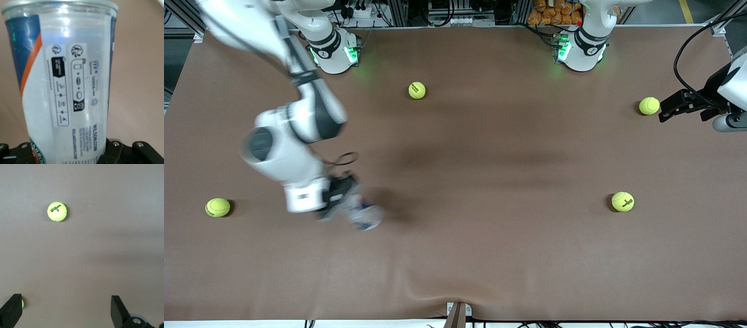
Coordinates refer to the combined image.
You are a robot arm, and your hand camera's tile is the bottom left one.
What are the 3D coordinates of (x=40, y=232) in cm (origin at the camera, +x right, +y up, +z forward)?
(-16.4, 5.4, 58.6)

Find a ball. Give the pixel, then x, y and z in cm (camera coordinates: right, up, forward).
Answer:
[56, 211], at (-8.6, 11.8, 51.5)

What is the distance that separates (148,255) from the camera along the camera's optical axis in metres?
0.613

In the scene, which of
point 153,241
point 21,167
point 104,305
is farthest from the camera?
point 104,305

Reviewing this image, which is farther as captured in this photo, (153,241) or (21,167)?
(153,241)

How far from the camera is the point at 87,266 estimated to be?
0.616 metres

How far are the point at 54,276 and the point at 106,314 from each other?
0.282 m

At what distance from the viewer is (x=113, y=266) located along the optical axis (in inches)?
24.36

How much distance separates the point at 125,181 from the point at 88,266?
35.3 centimetres

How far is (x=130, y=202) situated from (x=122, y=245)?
162 millimetres

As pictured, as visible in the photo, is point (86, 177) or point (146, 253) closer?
point (86, 177)

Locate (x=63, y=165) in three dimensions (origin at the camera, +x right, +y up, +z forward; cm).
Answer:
(-6.6, 29.3, 54.3)

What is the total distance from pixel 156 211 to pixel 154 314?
0.435 metres

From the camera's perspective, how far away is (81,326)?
66.7 centimetres

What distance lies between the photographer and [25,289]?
2.065 feet

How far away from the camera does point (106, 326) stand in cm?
66.8

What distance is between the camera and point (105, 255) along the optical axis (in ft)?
2.000

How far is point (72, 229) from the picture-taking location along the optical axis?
23.14 inches
